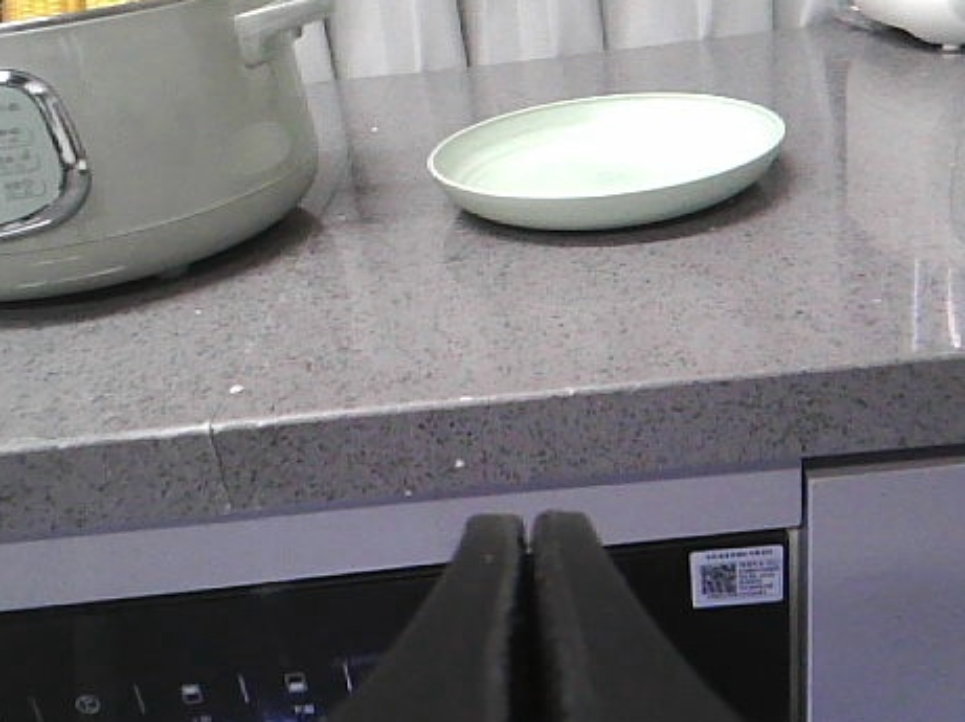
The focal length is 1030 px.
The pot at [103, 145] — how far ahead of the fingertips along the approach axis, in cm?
about 36.8 cm
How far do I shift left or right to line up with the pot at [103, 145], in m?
0.187 m left
